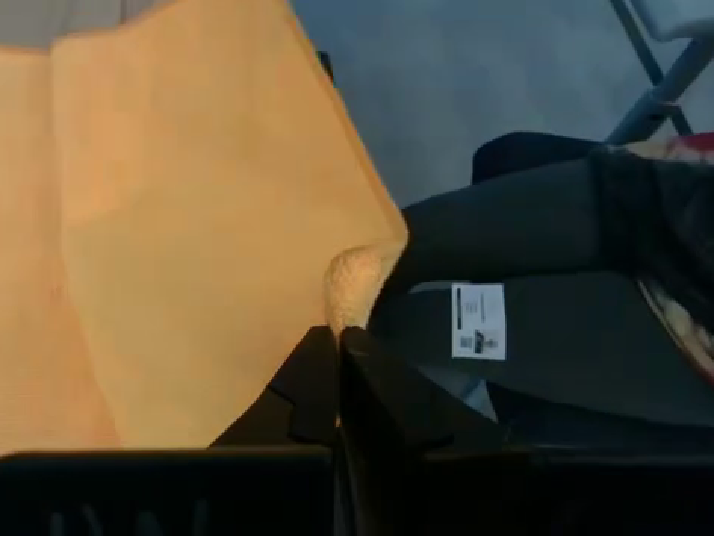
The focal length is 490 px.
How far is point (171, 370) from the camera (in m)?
0.256
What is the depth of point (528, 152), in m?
0.757
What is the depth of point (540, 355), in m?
0.590
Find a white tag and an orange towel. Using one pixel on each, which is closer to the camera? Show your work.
White tag: pixel (477, 302), depth: about 62.0 cm
Orange towel: pixel (91, 205), depth: about 28.7 cm
Compare the depths: 28.7 < 62.0
Closer: orange towel
